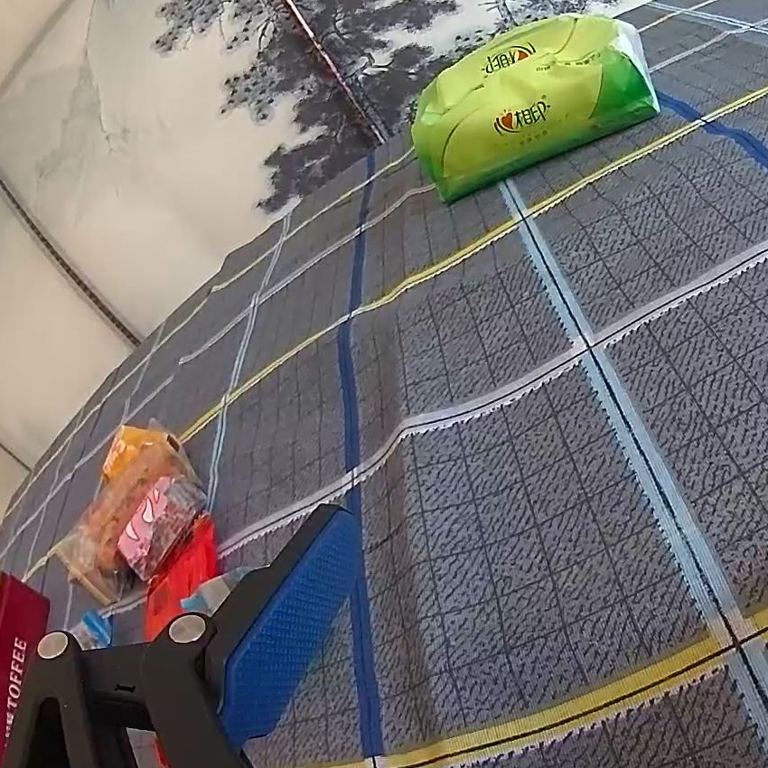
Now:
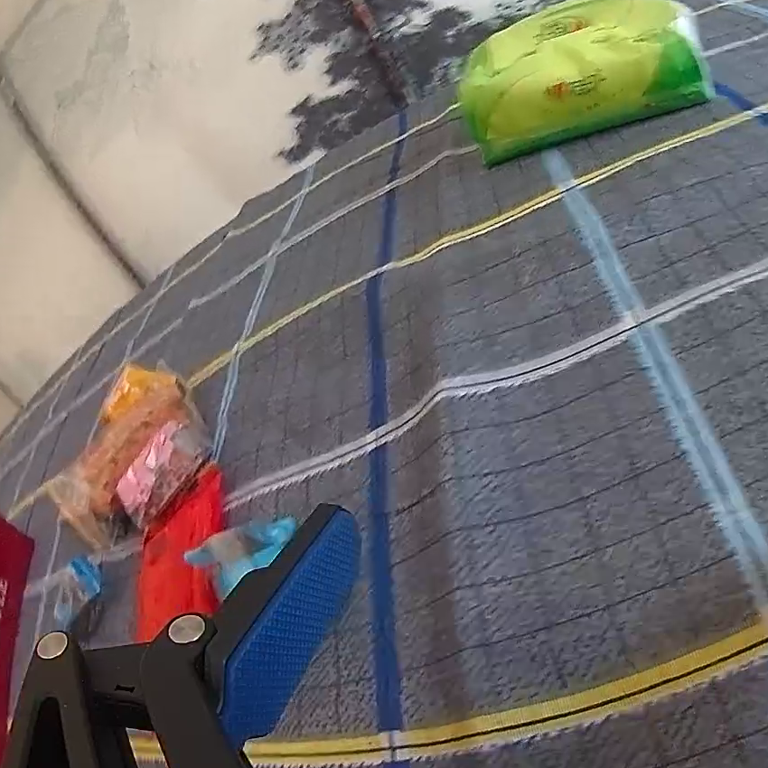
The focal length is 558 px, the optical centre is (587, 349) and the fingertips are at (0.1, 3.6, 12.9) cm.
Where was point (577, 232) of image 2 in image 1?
[530, 261]
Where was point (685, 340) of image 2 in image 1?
[632, 360]
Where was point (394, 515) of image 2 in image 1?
[369, 551]
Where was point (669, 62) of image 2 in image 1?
[610, 82]
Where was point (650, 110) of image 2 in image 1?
[597, 132]
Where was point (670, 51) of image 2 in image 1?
[612, 70]
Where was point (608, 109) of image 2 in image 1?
[556, 135]
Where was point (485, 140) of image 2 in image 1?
[441, 178]
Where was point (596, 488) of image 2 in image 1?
[550, 514]
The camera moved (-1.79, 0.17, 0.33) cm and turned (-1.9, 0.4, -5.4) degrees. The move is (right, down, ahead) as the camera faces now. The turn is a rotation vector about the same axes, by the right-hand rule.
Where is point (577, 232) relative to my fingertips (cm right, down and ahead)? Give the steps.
Same point in image 1: (530, 261)
Lens distortion: small
Corrected for the turn = (530, 261) rotated by (1.9, -0.4, 5.4) degrees = (535, 237)
Disparity in x = 535 - 577 = -42 px
Pixels from centre = 535 - 587 = -52 px
Depth = (focal length * move right - pixels from centre * move ahead) / disparity = (558 * (-1.79) - (-52) * 0.33) / (-42) = (-998.82 - (-17.16)) / (-42) = -981.66 / (-42) = 23.4 cm
Right of the camera = (x - centre x) * depth / focal length = (577 - 587) * 23.4 / 558 = -0.4 cm
Down from the camera = (y - centre y) * depth / focal length = (232 - 349) * 23.4 / 558 = -4.9 cm
From the fingertips = (right, down, depth) - fingertips = (-0.4, -4.9, 23.4) - (0.1, 3.6, 12.9) = (-0.5, -8.5, 10.5) cm
Would the fingertips close on that exact spot? no
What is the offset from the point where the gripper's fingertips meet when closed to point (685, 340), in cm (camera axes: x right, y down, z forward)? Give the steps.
Same point in image 1: (632, 360)
Lens distortion: small
Corrected for the turn = (632, 360) rotated by (1.9, -0.4, 5.4) degrees = (628, 346)
Disparity in x = 628 - 685 = -57 px
Pixels from centre = 628 - 587 = 41 px
Depth = (focal length * move right - pixels from centre * move ahead) / disparity = (558 * (-1.79) - 41 * 0.33) / (-57) = (-998.82 - 13.53) / (-57) = -1012.35 / (-57) = 17.8 cm
Right of the camera = (x - centre x) * depth / focal length = (685 - 587) * 17.8 / 558 = 3.1 cm
Down from the camera = (y - centre y) * depth / focal length = (340 - 349) * 17.8 / 558 = -0.3 cm
From the fingertips = (right, down, depth) - fingertips = (3.1, -0.3, 17.8) - (0.1, 3.6, 12.9) = (3.0, -3.9, 4.9) cm
Would the fingertips close on that exact spot? no
